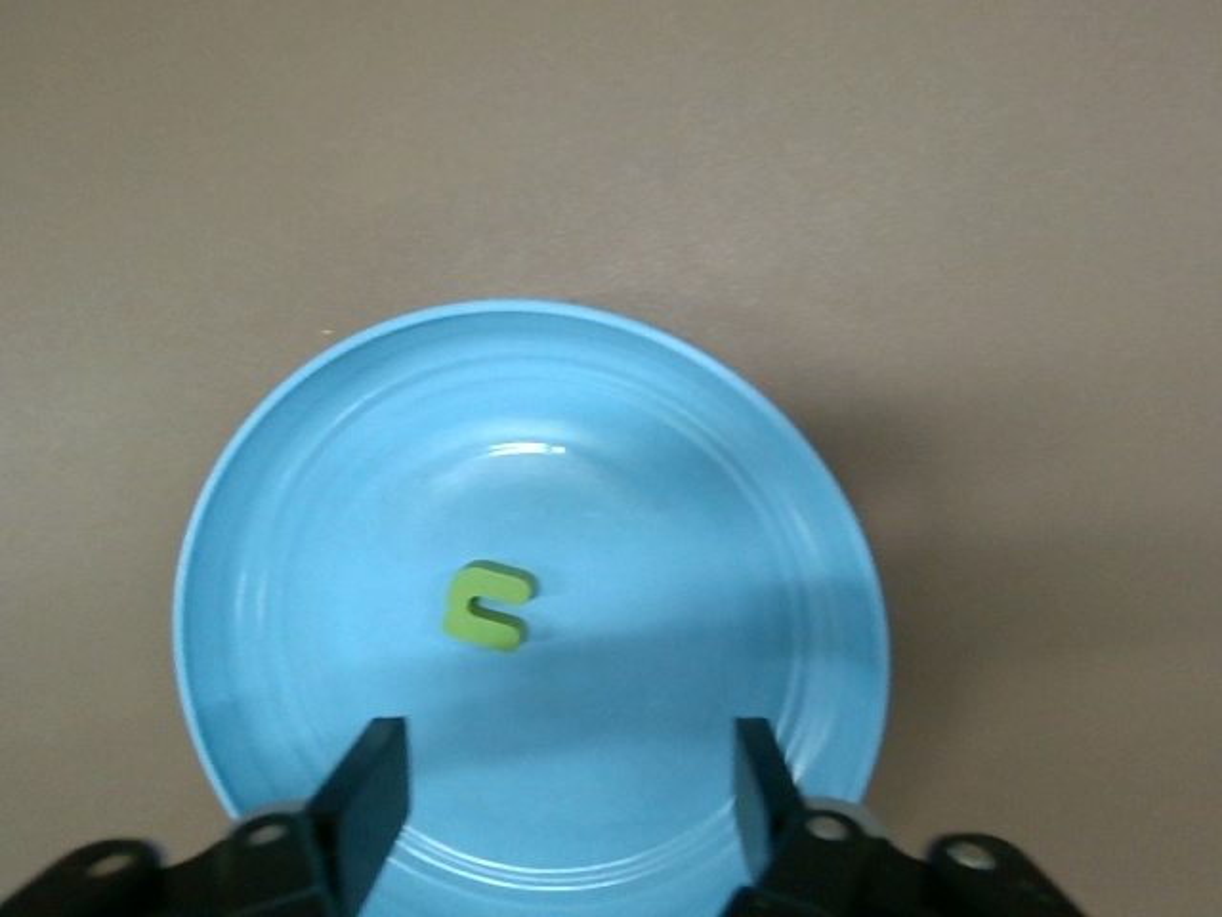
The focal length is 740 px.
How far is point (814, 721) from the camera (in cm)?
20.3
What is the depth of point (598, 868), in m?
0.221
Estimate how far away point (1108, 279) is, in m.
0.193
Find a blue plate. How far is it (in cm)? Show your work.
Location: (667, 497)
Edge pixels: (174, 608), (884, 608)
Apparent span = 884 - 174 = 710 px
Physical span ~ 19.2 cm
Depth = focal length * physical span / apparent span = 740 * 19.2 / 710 = 20.0 cm
